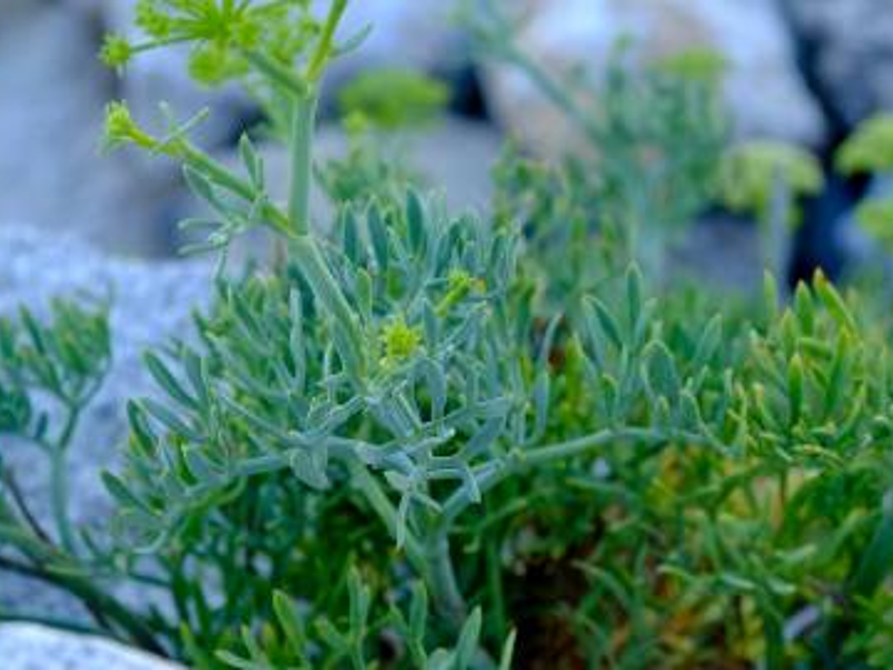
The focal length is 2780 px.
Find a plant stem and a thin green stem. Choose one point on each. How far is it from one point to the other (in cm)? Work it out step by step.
Plant stem: pixel (546, 457), depth ≈ 92.4 cm
Thin green stem: pixel (63, 482), depth ≈ 101.1 cm
Difference across the image ≈ 17.3 cm
Depth difference = 101.1 - 92.4 = 8.7 cm
Straight-line distance = √(difference across the image² + depth difference²) = √(17.3² + 8.7²) = 19.4 cm
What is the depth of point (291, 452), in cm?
86.1
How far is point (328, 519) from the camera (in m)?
1.03
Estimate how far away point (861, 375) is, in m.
0.93
